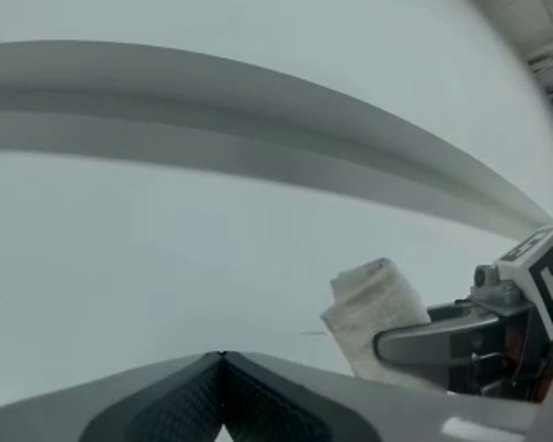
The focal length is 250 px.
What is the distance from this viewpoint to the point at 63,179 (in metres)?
0.386

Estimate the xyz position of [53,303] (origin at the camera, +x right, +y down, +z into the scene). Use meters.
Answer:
(-0.435, 0.165, 0.356)

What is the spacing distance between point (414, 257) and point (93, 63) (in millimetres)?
1012

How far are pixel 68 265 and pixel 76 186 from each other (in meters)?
0.164

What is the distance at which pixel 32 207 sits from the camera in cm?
35.3

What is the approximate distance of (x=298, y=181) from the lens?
2.045 feet

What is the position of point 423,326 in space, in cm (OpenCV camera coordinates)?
(12.9, 8.8, 19.8)

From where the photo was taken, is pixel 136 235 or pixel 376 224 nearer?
pixel 136 235

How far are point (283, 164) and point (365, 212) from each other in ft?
0.923

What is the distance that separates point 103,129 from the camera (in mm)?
429

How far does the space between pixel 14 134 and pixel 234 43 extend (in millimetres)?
495

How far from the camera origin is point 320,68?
46.6 cm

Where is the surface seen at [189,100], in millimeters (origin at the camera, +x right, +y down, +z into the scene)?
(-183, -272, 503)

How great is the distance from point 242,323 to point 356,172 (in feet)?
1.682

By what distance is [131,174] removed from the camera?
450 mm

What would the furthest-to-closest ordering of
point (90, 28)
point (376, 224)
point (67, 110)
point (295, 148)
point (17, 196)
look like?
1. point (376, 224)
2. point (295, 148)
3. point (67, 110)
4. point (17, 196)
5. point (90, 28)

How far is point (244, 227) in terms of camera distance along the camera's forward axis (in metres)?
0.546

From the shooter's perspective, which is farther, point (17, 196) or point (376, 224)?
point (376, 224)

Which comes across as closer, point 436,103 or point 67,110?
point 67,110

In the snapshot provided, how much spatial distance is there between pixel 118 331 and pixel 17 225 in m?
0.308

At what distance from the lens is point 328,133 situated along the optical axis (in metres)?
0.668

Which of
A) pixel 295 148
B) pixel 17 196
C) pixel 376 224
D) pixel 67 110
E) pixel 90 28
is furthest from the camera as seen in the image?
pixel 376 224

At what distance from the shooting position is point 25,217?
344 mm
